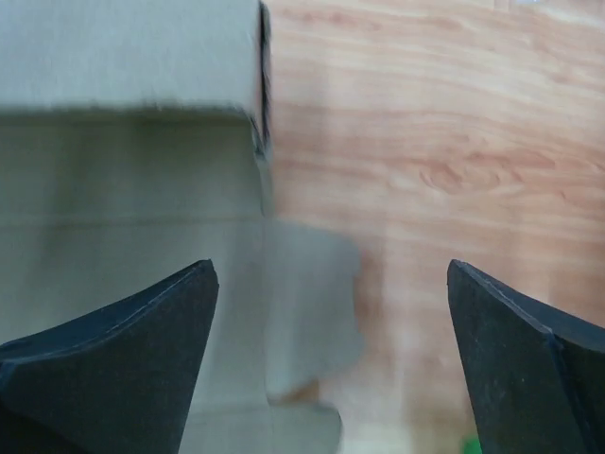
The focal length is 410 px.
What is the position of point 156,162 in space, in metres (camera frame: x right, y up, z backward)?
(-0.072, 0.032, -0.207)

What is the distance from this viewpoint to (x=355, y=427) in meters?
0.197

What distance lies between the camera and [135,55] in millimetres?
115

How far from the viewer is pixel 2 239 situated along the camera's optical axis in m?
0.196

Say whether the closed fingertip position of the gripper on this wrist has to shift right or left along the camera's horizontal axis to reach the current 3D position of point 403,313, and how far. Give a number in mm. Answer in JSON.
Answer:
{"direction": "right", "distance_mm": 47}

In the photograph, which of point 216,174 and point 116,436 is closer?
point 116,436

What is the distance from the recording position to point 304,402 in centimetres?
19.7

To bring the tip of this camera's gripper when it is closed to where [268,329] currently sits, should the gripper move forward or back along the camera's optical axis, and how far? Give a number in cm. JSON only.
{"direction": "forward", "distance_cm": 5.1}

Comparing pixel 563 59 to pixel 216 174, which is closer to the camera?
pixel 216 174

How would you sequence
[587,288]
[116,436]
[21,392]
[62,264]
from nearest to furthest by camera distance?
[21,392] → [116,436] → [62,264] → [587,288]

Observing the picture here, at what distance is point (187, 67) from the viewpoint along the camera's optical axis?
0.378 ft

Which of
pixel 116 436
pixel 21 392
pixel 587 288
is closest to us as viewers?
pixel 21 392

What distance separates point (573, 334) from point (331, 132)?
16.1 cm

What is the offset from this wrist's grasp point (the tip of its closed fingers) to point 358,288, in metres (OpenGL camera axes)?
(0.024, -0.014, -0.057)

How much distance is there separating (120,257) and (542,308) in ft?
0.587

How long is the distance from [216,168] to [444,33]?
0.153m

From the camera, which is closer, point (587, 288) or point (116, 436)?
point (116, 436)

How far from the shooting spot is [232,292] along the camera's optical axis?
0.660 feet

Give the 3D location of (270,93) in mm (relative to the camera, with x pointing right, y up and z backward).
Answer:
(-16, 71, -216)

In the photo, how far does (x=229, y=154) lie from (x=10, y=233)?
10.7 cm

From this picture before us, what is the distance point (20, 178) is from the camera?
201 millimetres

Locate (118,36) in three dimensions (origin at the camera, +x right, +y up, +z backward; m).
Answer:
(-0.051, 0.053, -0.116)

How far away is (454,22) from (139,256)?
0.217 metres

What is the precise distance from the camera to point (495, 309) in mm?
100

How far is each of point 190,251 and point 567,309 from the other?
0.673 feet

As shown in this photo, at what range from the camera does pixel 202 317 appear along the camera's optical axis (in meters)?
0.138

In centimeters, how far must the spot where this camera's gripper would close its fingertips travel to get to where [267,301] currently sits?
6.0
